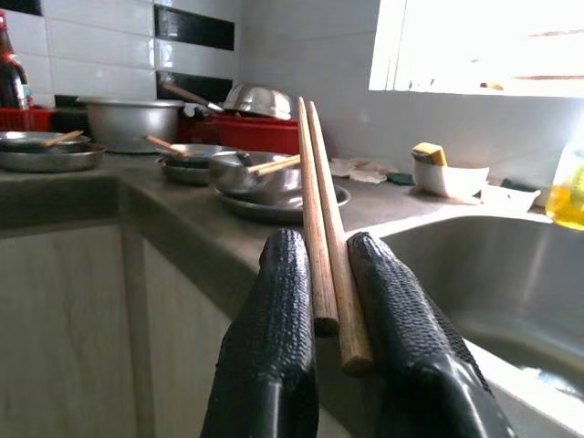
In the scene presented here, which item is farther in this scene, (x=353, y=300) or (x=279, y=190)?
(x=279, y=190)

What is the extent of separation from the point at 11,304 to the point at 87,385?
0.734 ft

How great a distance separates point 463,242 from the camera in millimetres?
545

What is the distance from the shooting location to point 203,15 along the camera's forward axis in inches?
45.52

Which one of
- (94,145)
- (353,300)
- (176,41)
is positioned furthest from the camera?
(176,41)

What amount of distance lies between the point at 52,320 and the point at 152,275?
0.615ft

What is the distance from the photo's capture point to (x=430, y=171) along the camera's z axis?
0.641 m

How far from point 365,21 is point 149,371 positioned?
901 mm

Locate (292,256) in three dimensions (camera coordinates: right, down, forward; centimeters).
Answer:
(0.0, 0.9, 8.2)

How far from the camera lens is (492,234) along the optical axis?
0.559 meters

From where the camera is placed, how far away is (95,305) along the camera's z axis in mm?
665

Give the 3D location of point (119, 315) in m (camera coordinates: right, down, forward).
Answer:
(-0.329, 0.189, 0.697)

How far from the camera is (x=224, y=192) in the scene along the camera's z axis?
448 millimetres

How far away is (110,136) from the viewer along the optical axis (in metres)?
0.838

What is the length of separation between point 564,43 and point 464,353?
0.817m

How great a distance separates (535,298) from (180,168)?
22.72 inches

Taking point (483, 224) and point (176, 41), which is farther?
point (176, 41)

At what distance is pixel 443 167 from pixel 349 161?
28.3 centimetres

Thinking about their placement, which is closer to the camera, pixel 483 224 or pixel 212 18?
pixel 483 224

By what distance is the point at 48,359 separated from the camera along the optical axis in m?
0.643

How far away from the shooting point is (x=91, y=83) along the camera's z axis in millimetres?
1037

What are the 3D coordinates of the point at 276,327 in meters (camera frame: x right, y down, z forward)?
(-0.003, 0.019, 0.062)

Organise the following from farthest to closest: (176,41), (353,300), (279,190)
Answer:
(176,41)
(279,190)
(353,300)
